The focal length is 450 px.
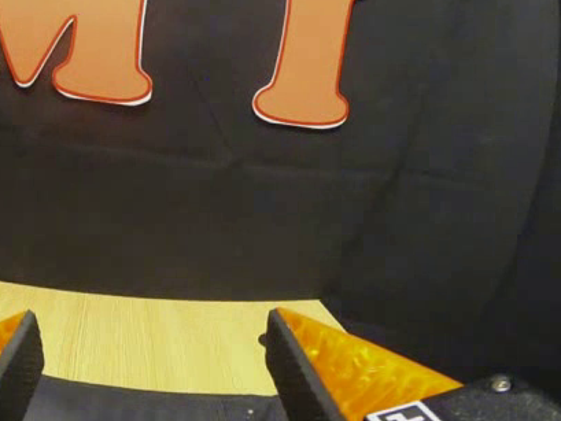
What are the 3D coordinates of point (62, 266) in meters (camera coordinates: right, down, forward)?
(-0.358, 0.121, 0.677)

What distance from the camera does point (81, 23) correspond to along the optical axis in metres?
0.509

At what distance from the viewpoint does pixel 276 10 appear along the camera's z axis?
580 mm

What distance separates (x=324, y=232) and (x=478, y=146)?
1.146 feet

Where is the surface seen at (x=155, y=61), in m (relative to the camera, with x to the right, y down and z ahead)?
(-0.170, -0.238, 0.565)

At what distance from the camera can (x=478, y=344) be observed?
860 millimetres

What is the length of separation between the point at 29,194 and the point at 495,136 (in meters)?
0.851

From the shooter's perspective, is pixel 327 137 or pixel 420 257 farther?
pixel 420 257

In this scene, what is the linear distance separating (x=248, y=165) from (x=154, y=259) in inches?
9.40

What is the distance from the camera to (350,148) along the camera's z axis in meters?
0.718

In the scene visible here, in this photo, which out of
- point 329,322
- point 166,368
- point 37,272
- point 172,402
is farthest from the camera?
point 329,322

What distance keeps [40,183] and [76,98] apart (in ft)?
0.545

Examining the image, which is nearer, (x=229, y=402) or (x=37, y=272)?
(x=229, y=402)

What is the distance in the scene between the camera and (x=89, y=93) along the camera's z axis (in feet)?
1.834

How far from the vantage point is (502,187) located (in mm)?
842

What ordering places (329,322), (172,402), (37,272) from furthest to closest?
(329,322)
(37,272)
(172,402)

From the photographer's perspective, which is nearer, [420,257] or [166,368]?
[166,368]

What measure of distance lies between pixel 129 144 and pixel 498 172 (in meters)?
0.708

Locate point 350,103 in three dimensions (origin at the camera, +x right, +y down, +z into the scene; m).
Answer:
(0.117, -0.186, 0.681)

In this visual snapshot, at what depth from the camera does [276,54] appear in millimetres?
609

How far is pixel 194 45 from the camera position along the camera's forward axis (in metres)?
0.570

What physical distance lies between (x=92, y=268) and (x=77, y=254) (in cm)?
3.9

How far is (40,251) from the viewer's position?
65.4 cm
